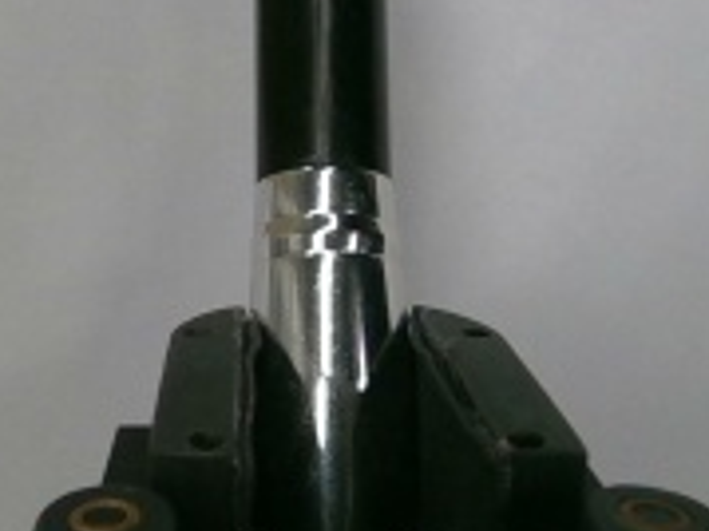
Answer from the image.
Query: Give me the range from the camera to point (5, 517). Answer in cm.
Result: It's about 13.1 centimeters away.
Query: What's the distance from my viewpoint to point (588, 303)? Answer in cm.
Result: It's about 13.9 centimeters away.
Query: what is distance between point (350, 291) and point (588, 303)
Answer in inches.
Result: Looks like 2.5 inches.
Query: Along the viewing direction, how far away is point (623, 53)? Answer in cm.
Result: I'd estimate 14.7 centimeters.
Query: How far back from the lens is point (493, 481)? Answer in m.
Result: Looks like 0.071 meters.
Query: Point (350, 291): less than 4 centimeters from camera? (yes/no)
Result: No
